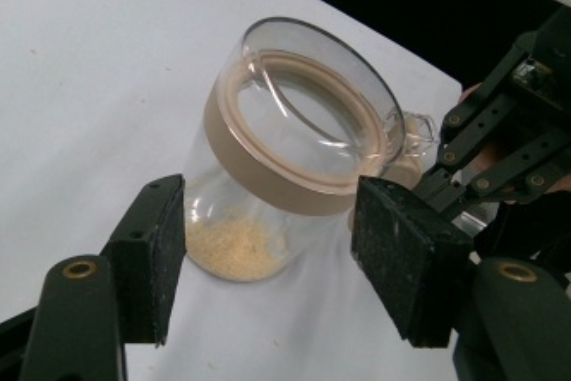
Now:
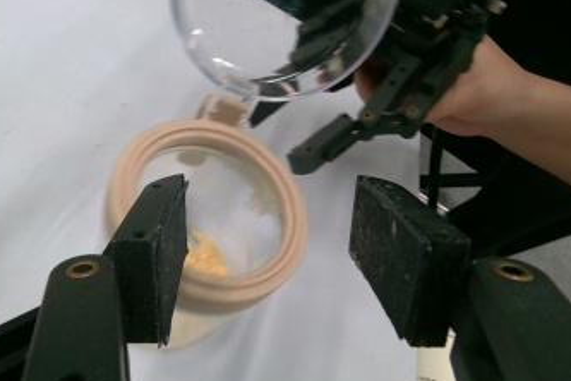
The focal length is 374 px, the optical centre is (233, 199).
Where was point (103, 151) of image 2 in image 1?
[148, 107]
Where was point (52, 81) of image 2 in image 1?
[103, 44]
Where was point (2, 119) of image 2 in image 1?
[57, 72]
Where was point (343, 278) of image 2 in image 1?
hidden
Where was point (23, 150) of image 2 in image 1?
[75, 99]
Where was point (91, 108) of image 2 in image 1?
[138, 70]
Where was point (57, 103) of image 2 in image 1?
[107, 63]
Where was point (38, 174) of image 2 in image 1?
[88, 121]
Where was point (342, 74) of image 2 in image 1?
moved
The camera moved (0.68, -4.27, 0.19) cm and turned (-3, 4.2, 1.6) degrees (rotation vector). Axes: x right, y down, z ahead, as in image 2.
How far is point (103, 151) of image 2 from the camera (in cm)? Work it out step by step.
In image 1: (148, 107)
Lens distortion: small
Without the rotation = (148, 107) rotated by (3, -4.2, -1.6) degrees = (114, 87)
Shift in y = 87 - 151 = -64 px
Pixels from centre = 87 - 199 = -112 px
Depth = (focal length * move down - pixels from centre * move ahead) / shift = (374 * (-4.27) - (-112) * 0.19) / (-64) = (-1596.98 - (-21.28)) / (-64) = -1575.7 / (-64) = 24.6 cm
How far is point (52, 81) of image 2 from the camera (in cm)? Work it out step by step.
In image 1: (103, 44)
Lens distortion: small
Without the rotation = (103, 44) rotated by (3, -4.2, -1.6) degrees = (63, 20)
Shift in y = 20 - 81 = -61 px
Pixels from centre = 20 - 199 = -179 px
Depth = (focal length * move down - pixels from centre * move ahead) / shift = (374 * (-4.27) - (-179) * 0.19) / (-61) = (-1596.98 - (-34.01)) / (-61) = -1562.97 / (-61) = 25.6 cm
